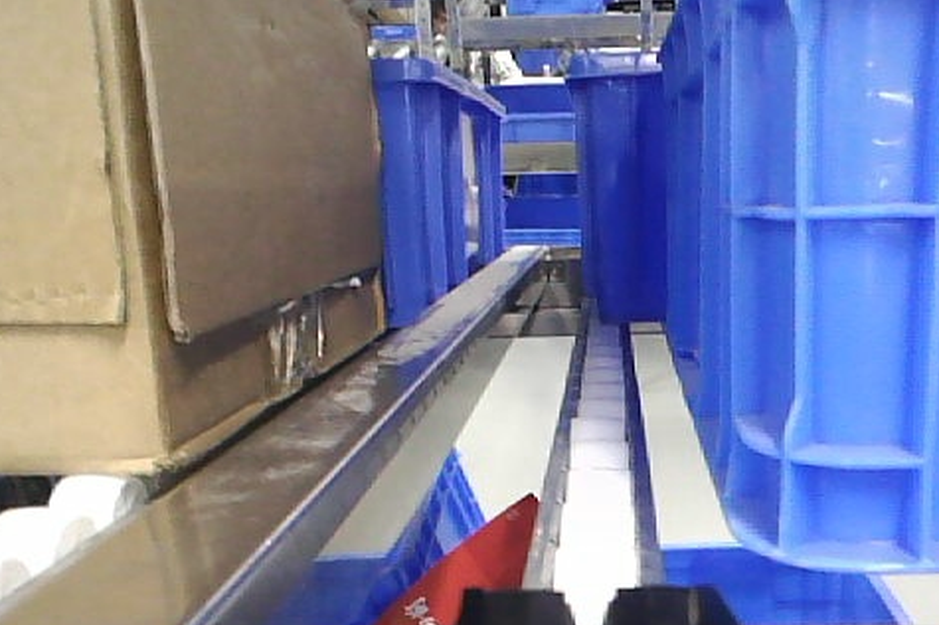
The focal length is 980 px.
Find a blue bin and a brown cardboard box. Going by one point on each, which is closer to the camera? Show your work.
Blue bin: pixel (443, 222), depth ≈ 71.9 cm
Brown cardboard box: pixel (167, 157), depth ≈ 33.3 cm
Comparison: 33.3 < 71.9
Answer: brown cardboard box
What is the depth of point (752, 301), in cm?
24.8
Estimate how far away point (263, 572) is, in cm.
24.3
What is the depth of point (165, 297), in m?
0.334
